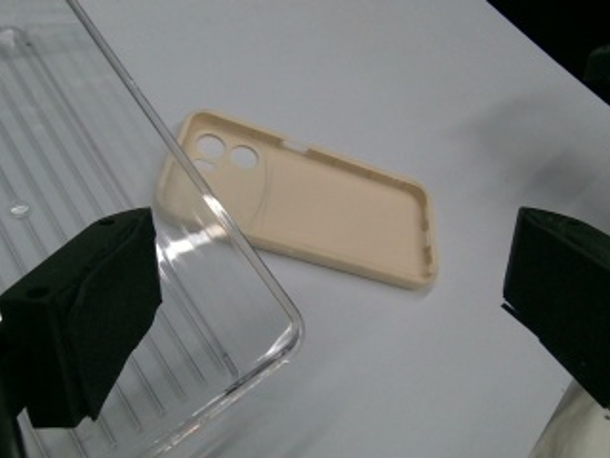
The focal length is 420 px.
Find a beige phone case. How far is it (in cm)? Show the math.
Position in the image: (319, 208)
Opposite edges: (196, 165), (435, 250)
Apparent span = √((435 - 196)² + (250 - 165)²) = 254 px
Physical span ≈ 15.9 cm
Depth = focal length · physical span / apparent span = 420 · 15.9 / 254 = 26.3 cm
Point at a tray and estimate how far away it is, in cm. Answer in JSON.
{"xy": [39, 144], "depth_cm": 21.3}
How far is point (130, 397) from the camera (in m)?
0.169
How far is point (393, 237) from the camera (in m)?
0.269
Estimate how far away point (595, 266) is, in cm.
7.3
